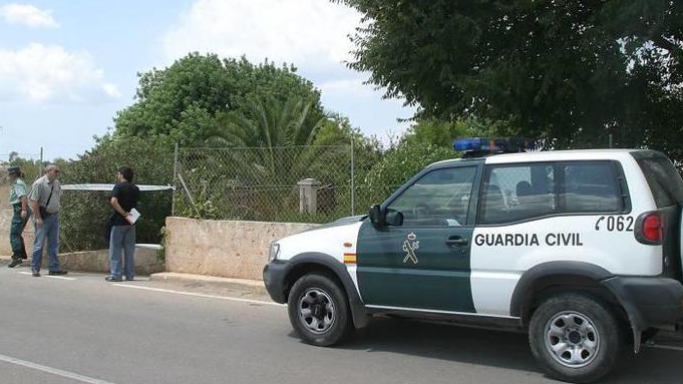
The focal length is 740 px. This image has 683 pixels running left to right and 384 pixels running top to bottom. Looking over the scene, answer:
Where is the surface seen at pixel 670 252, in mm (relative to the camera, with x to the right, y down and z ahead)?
(2573, 470, 5826)

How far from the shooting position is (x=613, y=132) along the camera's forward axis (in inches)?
369

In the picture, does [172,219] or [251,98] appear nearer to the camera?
[172,219]

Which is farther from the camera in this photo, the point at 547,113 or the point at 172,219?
the point at 172,219

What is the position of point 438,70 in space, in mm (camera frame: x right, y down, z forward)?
(1279, -1597, 9717)

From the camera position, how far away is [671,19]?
330 inches

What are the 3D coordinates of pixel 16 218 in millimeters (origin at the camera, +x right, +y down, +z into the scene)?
(-6062, 487, 13703)

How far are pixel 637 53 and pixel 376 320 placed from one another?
4.34 m

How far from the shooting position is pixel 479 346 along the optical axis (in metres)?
7.25

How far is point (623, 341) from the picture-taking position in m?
5.93

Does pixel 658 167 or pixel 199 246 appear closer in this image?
pixel 658 167

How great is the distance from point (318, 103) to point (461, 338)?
2443cm

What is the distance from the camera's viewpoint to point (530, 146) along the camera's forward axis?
737cm

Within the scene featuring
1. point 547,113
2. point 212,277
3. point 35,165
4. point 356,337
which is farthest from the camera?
point 35,165

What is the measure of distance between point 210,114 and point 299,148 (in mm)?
20208

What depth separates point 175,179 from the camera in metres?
13.0

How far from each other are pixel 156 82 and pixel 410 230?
90.9 feet

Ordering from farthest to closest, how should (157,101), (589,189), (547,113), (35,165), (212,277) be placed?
(157,101)
(35,165)
(212,277)
(547,113)
(589,189)

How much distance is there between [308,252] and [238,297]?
345cm

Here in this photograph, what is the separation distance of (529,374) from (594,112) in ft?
14.3

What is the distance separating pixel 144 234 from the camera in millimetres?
14412

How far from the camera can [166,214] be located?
47.4 ft

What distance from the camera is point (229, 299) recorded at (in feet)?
33.3
